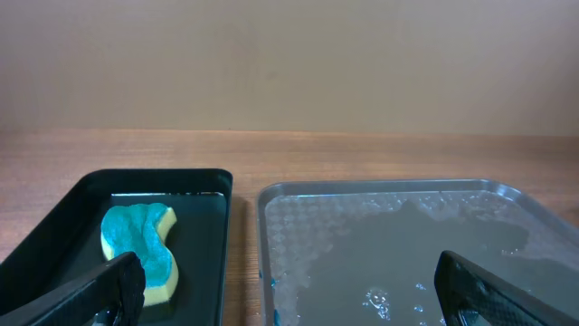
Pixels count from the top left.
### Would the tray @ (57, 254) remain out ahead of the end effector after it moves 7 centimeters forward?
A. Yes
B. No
A.

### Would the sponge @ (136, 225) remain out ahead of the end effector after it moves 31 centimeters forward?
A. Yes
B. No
B.

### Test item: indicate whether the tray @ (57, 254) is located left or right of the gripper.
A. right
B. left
B.

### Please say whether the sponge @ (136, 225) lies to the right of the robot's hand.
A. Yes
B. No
B.

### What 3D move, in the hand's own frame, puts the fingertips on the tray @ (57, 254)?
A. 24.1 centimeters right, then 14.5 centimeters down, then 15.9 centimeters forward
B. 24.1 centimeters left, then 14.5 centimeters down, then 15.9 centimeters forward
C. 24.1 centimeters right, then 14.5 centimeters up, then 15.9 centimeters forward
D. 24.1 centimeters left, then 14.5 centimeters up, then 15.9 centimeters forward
B.

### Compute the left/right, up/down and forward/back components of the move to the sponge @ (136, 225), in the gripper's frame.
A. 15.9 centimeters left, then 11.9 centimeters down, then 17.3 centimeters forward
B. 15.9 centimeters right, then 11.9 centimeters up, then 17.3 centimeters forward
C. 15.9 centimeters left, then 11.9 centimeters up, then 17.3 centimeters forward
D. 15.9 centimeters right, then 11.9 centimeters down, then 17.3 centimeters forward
A.

